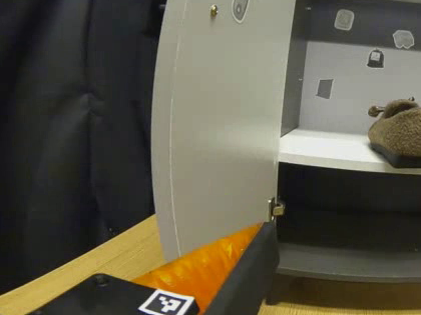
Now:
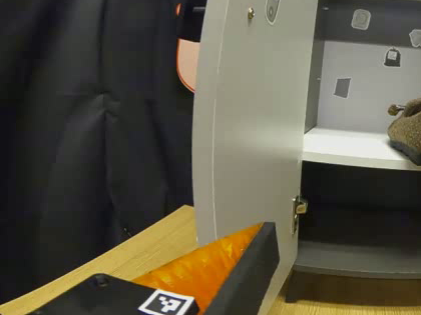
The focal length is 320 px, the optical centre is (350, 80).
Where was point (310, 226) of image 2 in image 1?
[289, 228]
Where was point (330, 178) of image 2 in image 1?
[307, 180]
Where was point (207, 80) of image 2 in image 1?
[165, 78]
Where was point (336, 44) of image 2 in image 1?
[318, 45]
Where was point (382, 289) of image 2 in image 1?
[364, 293]
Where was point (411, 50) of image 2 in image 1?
[394, 51]
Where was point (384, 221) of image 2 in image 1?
[366, 224]
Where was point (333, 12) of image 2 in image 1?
[316, 12]
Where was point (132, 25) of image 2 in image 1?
[118, 24]
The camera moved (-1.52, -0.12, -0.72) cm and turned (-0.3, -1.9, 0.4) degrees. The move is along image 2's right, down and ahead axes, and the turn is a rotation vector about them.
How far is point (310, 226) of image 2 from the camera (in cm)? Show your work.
Match in image 1: (289, 228)
Lens distortion: too large to triangulate
Estimated depth ≈ 57.2 cm
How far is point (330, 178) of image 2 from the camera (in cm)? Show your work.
Match in image 1: (307, 180)
Lens distortion: too large to triangulate
Estimated depth ≈ 68.9 cm
